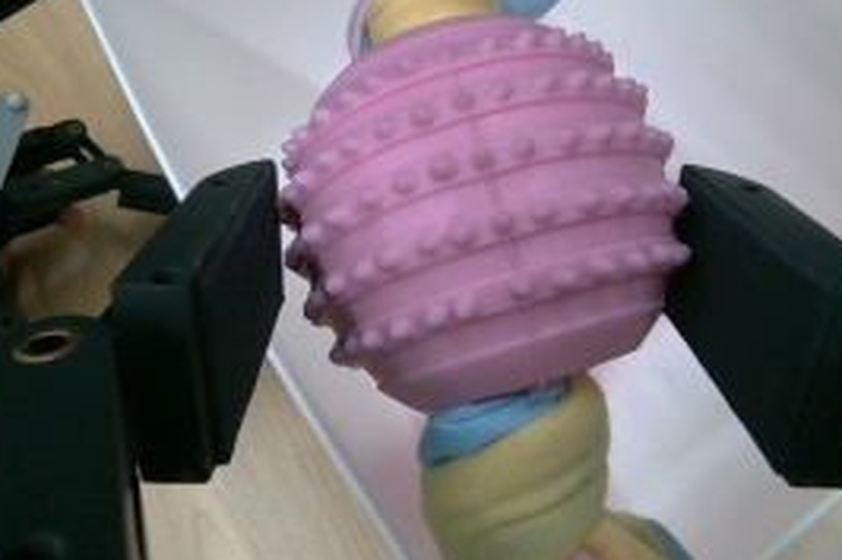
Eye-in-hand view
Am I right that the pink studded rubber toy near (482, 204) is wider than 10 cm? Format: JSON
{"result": false}
